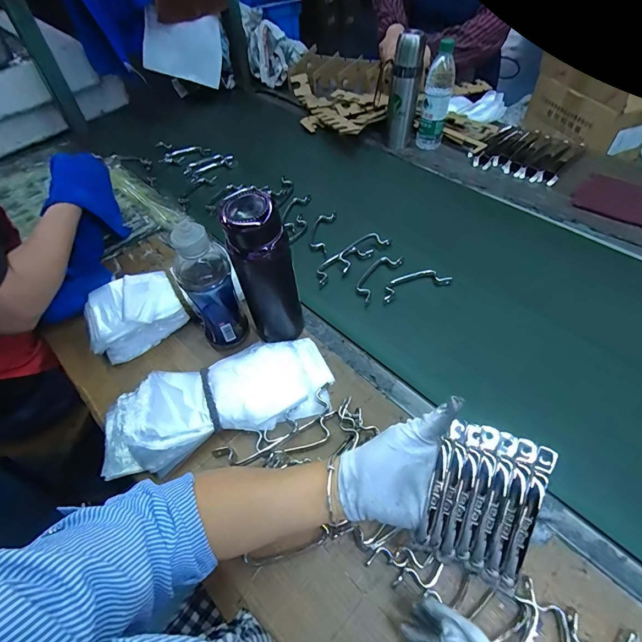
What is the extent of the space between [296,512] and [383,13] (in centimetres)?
144.1

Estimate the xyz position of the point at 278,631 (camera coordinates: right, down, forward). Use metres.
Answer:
(-0.045, 0.325, 0.377)

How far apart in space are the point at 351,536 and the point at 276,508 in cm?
12.0

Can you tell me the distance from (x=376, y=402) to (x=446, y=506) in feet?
0.678

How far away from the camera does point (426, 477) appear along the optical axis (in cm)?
32.5

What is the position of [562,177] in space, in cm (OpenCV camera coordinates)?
(55.0, -32.7, 83.2)

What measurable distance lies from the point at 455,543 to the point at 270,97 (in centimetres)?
127.6

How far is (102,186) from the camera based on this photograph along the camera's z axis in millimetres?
686

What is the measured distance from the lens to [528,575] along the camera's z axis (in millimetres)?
389

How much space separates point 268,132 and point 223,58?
1.128 feet

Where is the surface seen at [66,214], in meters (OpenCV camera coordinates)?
(-0.388, -0.162, 0.552)

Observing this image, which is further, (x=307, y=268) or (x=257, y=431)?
(x=307, y=268)

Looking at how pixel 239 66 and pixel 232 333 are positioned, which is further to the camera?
pixel 239 66

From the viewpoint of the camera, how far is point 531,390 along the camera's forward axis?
89.0 cm

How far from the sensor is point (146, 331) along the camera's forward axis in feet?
1.874

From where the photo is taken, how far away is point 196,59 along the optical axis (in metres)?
1.067

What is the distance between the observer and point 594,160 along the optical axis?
87.1 cm

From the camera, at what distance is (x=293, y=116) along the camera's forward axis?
3.450 ft

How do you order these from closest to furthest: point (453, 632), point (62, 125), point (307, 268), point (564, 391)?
point (453, 632)
point (307, 268)
point (564, 391)
point (62, 125)

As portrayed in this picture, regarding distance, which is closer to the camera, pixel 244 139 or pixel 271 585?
pixel 271 585

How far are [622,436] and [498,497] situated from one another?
63.3cm

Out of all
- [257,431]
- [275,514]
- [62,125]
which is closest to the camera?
[275,514]

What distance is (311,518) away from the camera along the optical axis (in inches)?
13.89
